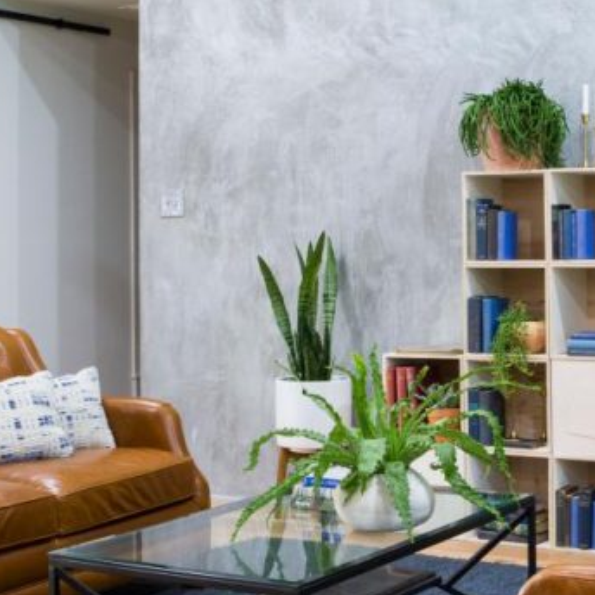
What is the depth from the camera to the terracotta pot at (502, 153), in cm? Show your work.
Edge pixels: (488, 127), (542, 168)
Real span across the line of sight ~ 23.8 cm
Apparent span = sqrt((542 - 488)**2 + (168 - 127)**2) = 68 px
Focal length ~ 1430 px
Distance = focal length * real span / apparent span = 1430 * 23.8 / 68 = 500.5 cm
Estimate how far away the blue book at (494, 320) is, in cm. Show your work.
Edge pixels: (491, 295), (490, 352)
Real span across the line of sight ~ 20.1 cm
Apparent span = sqrt((491 - 490)**2 + (352 - 295)**2) = 57 px
Distance = focal length * real span / apparent span = 1430 * 20.1 / 57 = 504.3 cm
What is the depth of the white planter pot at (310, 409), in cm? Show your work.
Edge pixels: (273, 413), (350, 413)
Real span across the line of sight ~ 29.2 cm
Apparent span = 350 - 273 = 77 px
Distance = focal length * real span / apparent span = 1430 * 29.2 / 77 = 542.3 cm
